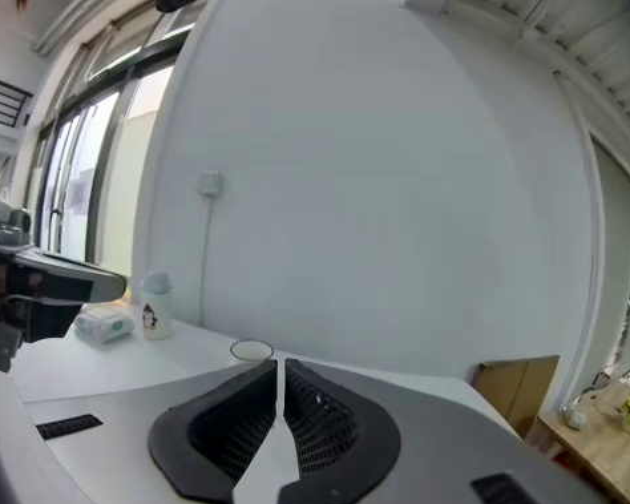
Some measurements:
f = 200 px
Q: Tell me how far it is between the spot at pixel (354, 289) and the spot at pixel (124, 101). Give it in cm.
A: 226.6 cm
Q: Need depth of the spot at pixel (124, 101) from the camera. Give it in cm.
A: 102.5 cm
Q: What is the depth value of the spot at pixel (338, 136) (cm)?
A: 64.8 cm
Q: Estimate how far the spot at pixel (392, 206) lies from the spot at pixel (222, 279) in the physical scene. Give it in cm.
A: 62.5 cm
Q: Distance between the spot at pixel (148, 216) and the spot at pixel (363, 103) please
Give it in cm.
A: 94.5 cm
